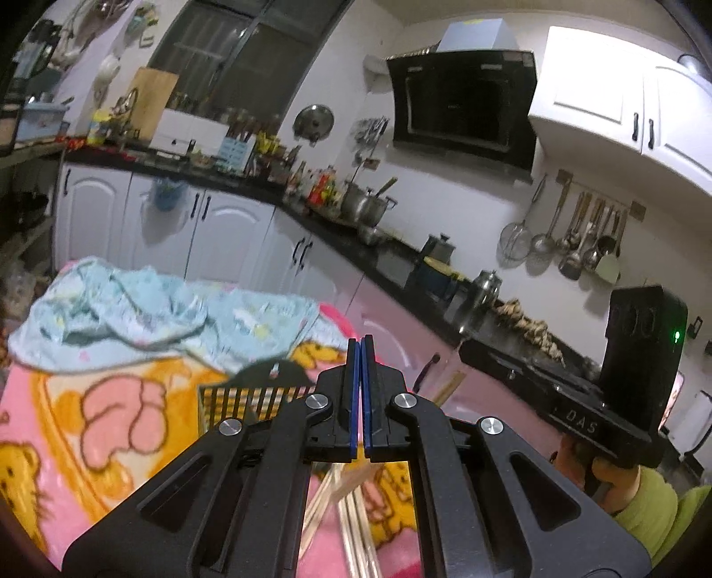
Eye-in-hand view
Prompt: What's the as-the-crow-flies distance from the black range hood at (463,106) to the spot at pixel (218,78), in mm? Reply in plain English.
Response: A straight line from the black range hood at (463,106) to the spot at pixel (218,78) would be 1616 millimetres long.

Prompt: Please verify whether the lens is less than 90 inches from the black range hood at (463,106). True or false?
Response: True.

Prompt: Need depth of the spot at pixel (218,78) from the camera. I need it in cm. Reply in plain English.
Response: Looking through the camera, the spot at pixel (218,78) is about 133.9 centimetres away.

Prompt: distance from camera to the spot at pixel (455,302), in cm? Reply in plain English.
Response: The spot at pixel (455,302) has a depth from the camera of 82.8 centimetres.

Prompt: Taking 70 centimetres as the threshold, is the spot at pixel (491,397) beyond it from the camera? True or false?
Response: False.

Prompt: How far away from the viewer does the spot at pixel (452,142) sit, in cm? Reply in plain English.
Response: From the viewpoint of this photo, the spot at pixel (452,142) is 117.5 centimetres away.

